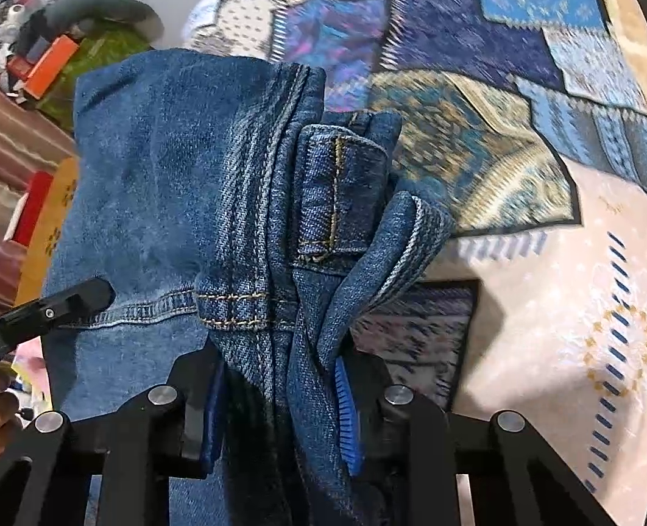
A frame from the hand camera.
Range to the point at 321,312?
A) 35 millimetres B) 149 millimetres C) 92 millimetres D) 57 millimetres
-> C)
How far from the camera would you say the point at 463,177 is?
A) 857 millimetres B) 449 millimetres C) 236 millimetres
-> C)
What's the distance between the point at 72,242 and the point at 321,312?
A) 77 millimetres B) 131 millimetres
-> B)
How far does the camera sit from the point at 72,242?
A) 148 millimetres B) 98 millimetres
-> A)
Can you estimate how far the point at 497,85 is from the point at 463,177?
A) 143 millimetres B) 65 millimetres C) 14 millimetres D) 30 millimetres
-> A)
